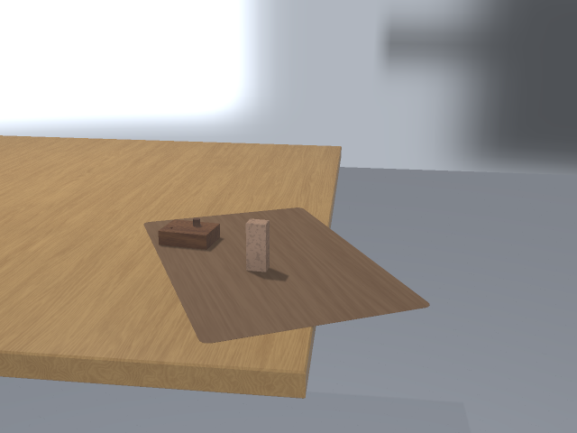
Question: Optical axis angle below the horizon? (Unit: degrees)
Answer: 18

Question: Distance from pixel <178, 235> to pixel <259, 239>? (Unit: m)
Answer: 0.152

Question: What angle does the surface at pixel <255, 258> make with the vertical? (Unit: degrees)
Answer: 0

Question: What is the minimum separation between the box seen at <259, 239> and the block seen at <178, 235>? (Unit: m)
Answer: 0.087

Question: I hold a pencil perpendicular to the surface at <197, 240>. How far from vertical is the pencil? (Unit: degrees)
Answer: 90

